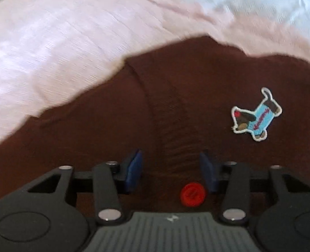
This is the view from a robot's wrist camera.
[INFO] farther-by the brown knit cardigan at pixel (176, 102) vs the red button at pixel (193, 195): 6 cm
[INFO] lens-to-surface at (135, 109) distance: 22 cm
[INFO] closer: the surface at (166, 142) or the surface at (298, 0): the surface at (166, 142)
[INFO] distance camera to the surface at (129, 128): 20 cm
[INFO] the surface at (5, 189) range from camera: 18 cm
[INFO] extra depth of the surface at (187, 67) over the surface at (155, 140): 4 cm
